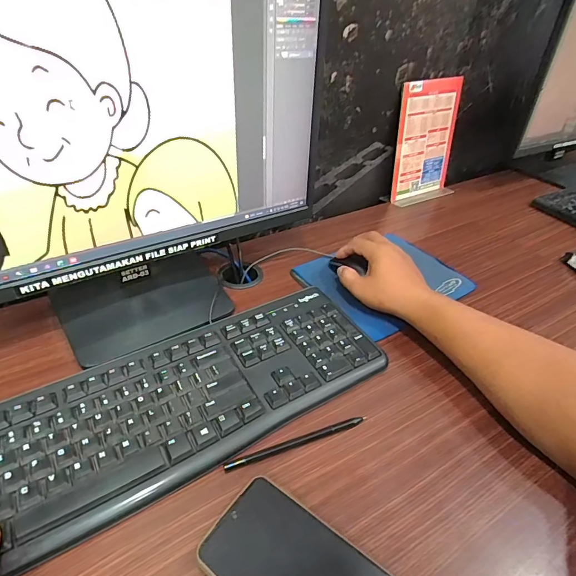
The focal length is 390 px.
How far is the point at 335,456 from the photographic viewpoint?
1.153 ft

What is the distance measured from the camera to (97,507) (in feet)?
0.99

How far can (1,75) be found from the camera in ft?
1.00

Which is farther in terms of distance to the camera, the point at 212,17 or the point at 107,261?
the point at 107,261

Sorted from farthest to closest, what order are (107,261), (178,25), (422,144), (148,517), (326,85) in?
(422,144) → (326,85) → (107,261) → (178,25) → (148,517)

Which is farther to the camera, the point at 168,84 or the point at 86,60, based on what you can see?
the point at 168,84

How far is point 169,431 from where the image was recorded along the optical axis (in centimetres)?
34.7

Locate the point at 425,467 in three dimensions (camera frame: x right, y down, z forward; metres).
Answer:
(0.124, 0.162, 0.353)

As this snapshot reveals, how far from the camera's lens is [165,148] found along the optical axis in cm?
40.7

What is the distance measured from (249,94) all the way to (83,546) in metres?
0.44

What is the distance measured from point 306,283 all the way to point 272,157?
177 millimetres

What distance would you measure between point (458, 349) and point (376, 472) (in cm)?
15.4

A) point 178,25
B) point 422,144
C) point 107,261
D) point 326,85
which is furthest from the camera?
point 422,144

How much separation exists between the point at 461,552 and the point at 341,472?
10.4 cm

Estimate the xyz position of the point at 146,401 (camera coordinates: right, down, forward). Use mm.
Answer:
(-134, 107, 369)

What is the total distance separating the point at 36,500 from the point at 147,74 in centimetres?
37.1

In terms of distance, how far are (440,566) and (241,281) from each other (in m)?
0.41

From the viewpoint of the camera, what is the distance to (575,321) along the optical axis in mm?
513

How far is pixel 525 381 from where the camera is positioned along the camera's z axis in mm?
352

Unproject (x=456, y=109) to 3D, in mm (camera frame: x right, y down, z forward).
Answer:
(325, -345, 756)

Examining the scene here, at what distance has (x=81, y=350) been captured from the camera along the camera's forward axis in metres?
0.44

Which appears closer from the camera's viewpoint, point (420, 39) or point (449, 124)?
point (420, 39)

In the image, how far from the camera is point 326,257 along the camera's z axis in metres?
0.59
